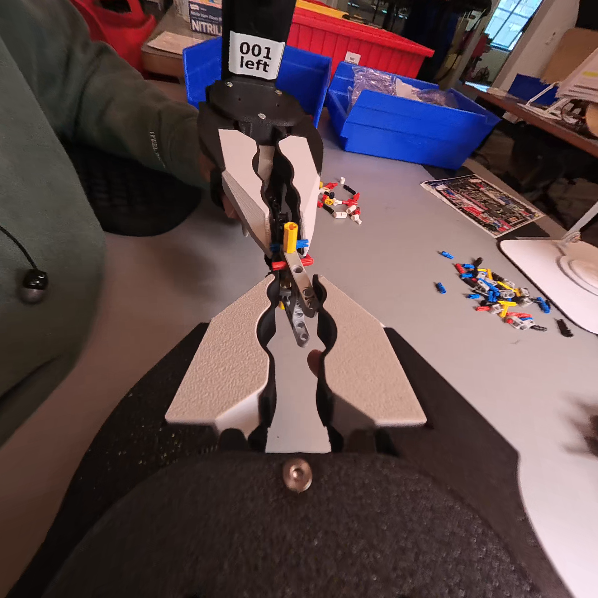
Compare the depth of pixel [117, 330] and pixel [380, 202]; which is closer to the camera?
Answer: Pixel [117, 330], I think.
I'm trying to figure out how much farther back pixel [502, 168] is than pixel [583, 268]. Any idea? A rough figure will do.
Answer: About 217 centimetres.
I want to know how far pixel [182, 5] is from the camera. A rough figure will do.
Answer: Roughly 81 centimetres from the viewpoint.
